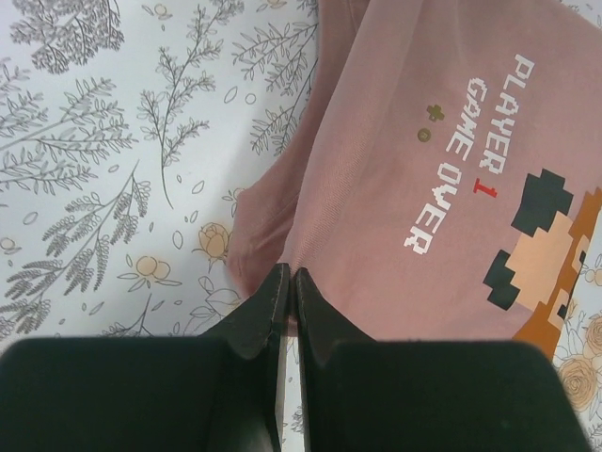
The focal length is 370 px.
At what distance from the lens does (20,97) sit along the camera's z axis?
184 millimetres

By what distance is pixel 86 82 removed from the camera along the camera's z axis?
19.1 cm

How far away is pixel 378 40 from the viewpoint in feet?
0.58

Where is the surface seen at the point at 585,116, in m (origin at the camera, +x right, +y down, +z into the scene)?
(0.182, -0.070, 0.227)

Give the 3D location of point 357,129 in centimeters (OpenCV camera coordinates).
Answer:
(3.0, -4.6, 16.9)

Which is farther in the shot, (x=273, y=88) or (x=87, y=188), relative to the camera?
(x=273, y=88)

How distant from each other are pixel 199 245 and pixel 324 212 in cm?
8.0

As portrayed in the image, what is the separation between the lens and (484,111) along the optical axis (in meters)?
0.22

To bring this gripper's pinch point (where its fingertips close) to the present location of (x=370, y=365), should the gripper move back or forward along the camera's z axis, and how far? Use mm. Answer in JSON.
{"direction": "back", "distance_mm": 118}

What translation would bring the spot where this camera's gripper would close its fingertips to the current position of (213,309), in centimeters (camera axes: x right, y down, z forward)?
(-4.4, 2.7, 5.7)

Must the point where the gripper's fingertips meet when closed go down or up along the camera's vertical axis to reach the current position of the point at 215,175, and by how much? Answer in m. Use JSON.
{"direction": "up", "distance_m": 0.048}

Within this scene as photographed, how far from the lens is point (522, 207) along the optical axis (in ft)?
0.68

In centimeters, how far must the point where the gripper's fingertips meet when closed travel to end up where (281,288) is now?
3.4

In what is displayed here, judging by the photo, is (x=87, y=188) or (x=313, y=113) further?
(x=313, y=113)

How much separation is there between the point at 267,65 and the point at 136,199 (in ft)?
0.35

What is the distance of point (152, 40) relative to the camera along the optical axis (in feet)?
0.65

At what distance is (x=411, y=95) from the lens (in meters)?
0.21

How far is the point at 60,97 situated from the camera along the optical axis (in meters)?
0.19

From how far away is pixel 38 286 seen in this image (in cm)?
18.6

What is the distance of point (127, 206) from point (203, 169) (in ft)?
0.15

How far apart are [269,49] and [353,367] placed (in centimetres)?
21.7

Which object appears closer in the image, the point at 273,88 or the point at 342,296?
the point at 342,296

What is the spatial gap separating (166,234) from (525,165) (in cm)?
21.0

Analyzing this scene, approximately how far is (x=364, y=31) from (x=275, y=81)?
6.1cm

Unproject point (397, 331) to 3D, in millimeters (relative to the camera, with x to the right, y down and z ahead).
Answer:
(55, 55, 197)
